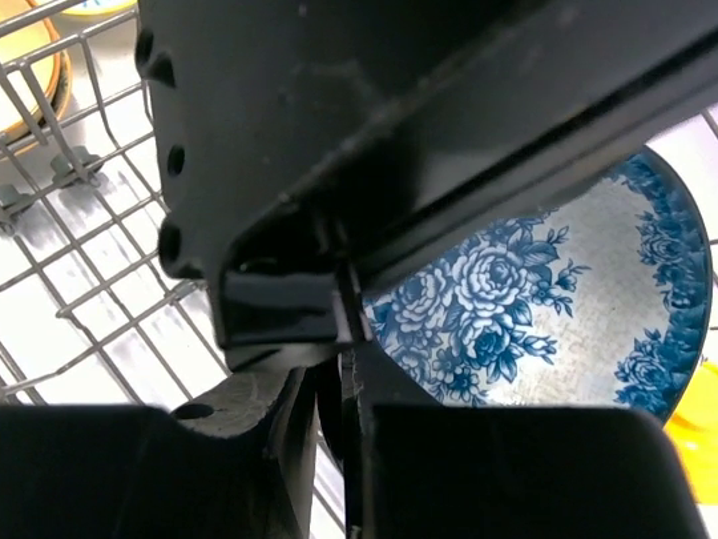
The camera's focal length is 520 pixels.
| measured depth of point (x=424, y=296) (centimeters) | 16.7 |
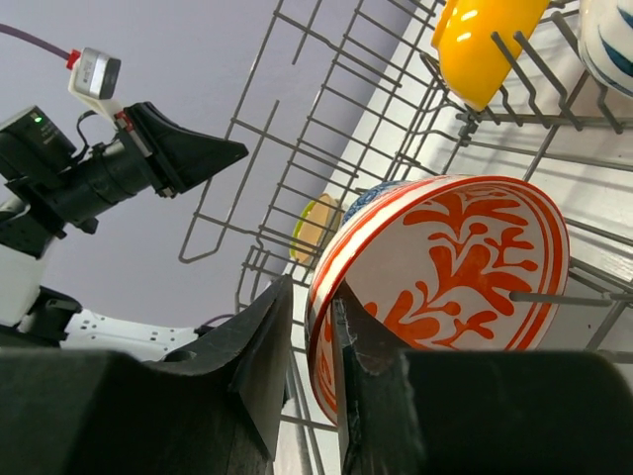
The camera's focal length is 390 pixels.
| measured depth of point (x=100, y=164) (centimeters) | 39.8 |
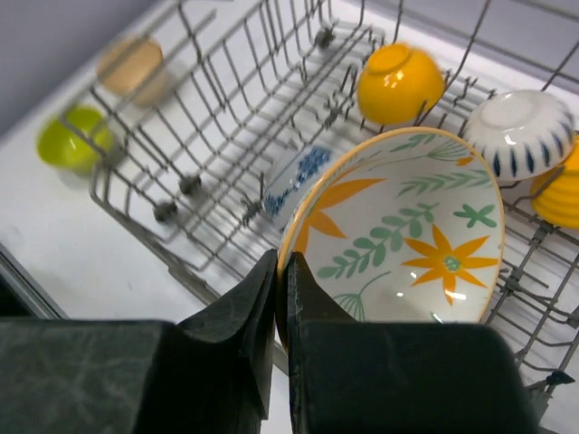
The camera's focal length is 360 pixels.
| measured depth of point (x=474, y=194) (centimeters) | 17.2 |
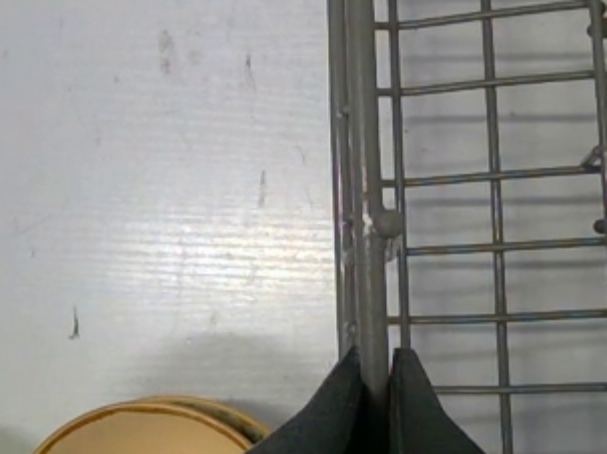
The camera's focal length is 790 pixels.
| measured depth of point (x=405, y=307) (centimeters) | 34.9 |
